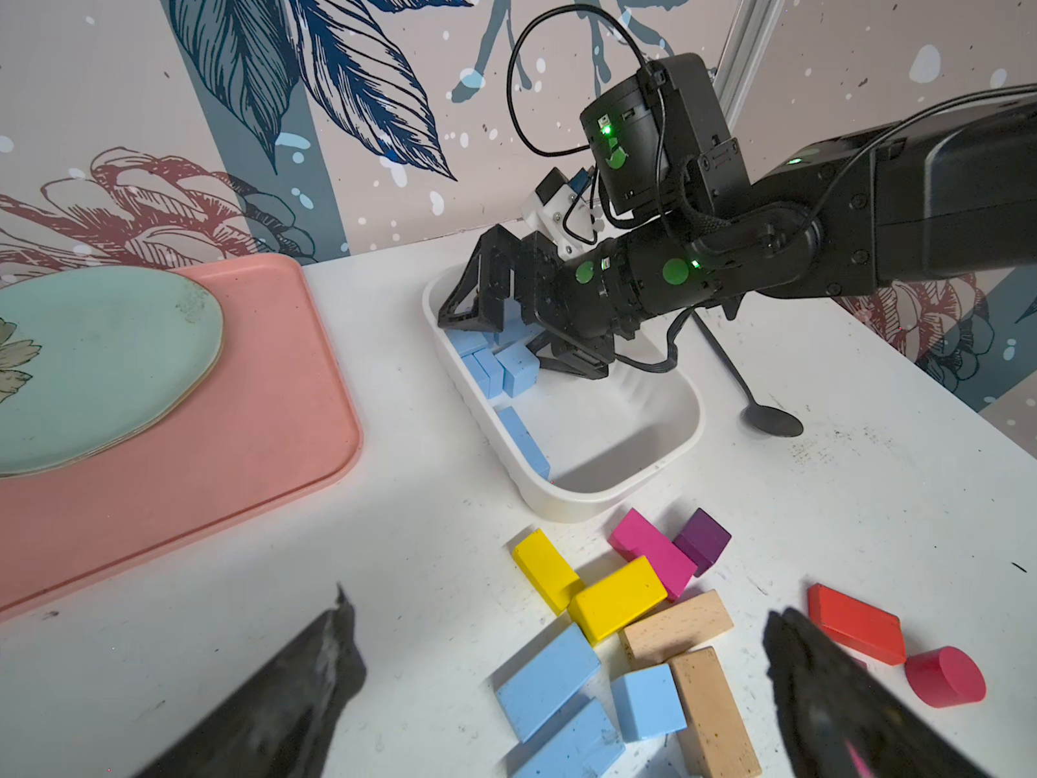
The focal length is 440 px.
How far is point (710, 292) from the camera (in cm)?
25.6
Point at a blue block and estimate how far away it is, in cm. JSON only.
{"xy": [544, 684], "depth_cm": 25.8}
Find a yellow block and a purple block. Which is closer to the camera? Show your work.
Yellow block: pixel (613, 603), depth ≈ 27.9 cm
Purple block: pixel (704, 539), depth ≈ 31.5 cm
Comparison: 27.9 < 31.5
Answer: yellow block
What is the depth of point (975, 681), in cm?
28.4
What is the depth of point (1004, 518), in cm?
40.7
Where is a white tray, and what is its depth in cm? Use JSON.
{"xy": [613, 428], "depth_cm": 39.8}
